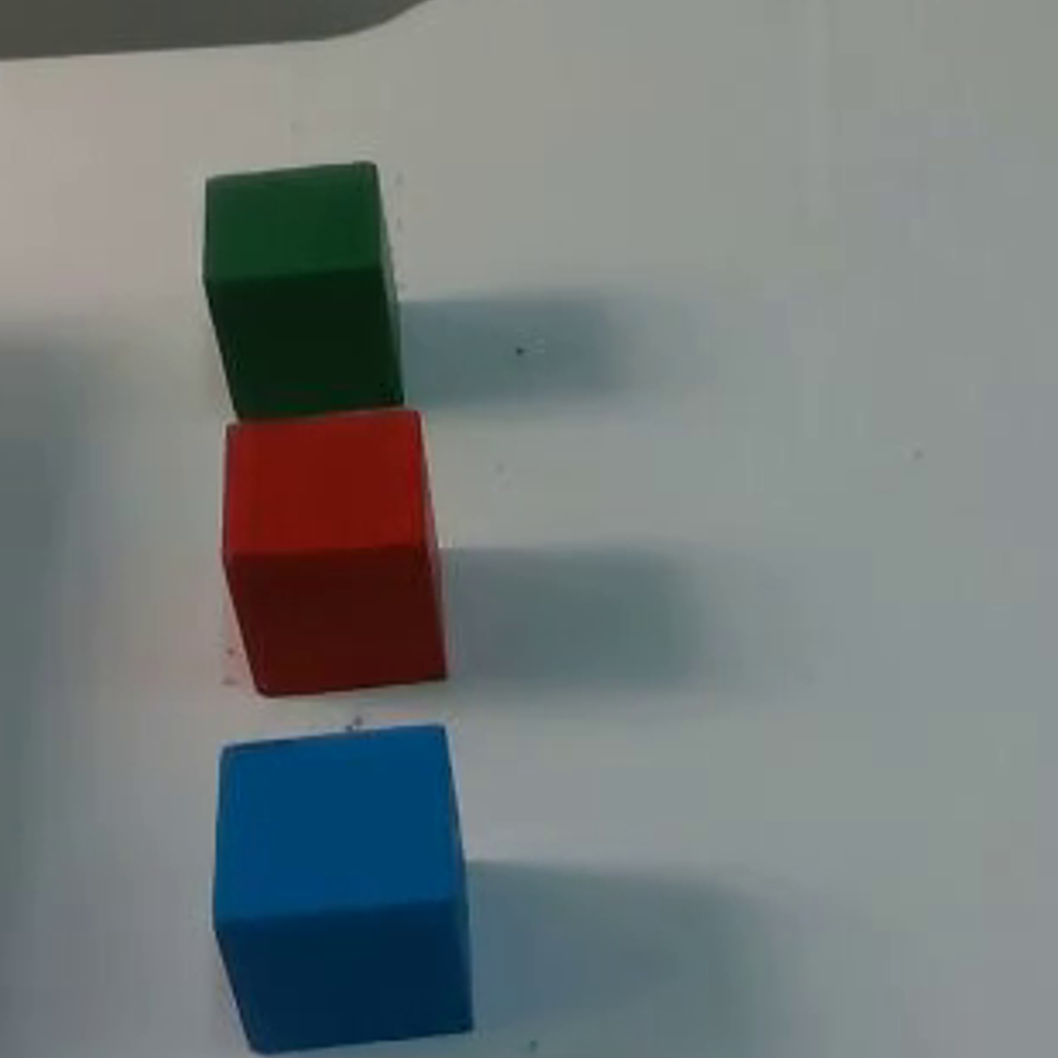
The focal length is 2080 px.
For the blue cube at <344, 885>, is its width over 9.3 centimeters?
Nope.

